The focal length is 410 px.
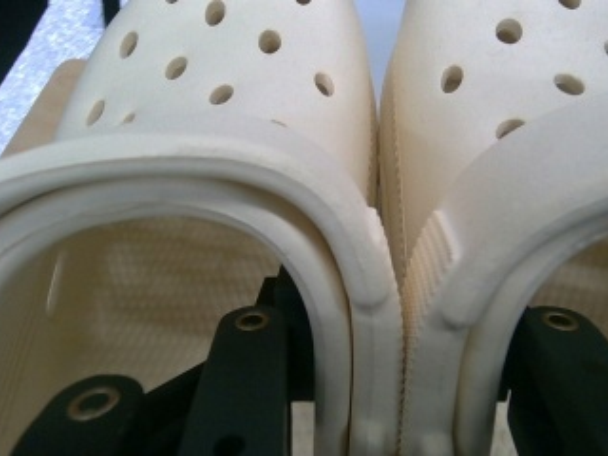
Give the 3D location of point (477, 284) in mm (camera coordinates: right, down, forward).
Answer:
(25, 8, 58)

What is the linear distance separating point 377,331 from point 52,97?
0.556 m

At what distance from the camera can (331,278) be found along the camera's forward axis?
0.067 metres

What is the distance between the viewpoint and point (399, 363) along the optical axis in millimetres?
69

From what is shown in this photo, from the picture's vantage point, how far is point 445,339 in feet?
0.206

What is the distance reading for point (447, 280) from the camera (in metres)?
0.059

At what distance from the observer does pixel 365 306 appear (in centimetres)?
6.6

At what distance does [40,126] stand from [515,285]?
557 millimetres

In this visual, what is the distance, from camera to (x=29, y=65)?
1145 millimetres

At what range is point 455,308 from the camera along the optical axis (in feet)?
0.197

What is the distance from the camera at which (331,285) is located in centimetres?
6.7

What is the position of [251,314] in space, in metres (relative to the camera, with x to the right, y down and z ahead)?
(-0.009, 0.016, 0.075)

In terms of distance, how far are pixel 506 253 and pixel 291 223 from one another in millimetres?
32

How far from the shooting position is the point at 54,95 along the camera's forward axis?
503mm

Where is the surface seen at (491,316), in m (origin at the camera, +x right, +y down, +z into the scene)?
(0.029, 0.014, 0.062)

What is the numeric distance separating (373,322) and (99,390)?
0.041 metres
